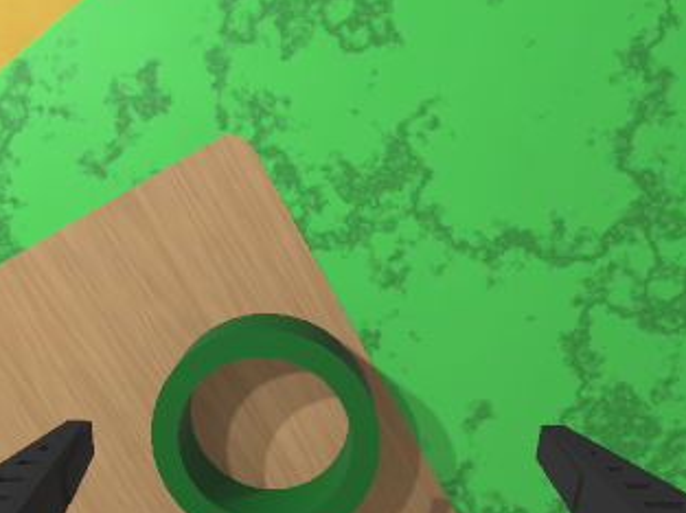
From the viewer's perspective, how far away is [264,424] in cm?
26.3

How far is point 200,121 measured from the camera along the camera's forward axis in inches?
9.30

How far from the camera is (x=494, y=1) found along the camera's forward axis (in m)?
0.233

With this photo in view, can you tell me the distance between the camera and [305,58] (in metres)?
0.234

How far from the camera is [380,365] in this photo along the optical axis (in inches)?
10.25

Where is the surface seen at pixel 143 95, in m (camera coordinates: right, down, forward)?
(-0.091, -0.073, 0.233)

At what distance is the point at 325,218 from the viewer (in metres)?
0.247

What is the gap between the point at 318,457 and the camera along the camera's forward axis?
0.267 meters

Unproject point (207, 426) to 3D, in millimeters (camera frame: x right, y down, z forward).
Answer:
(-67, 82, 262)

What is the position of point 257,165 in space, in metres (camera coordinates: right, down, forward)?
(-0.040, -0.041, 0.240)

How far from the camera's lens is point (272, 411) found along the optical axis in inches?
10.31

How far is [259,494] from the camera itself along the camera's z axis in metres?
0.264

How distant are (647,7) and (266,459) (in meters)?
0.260
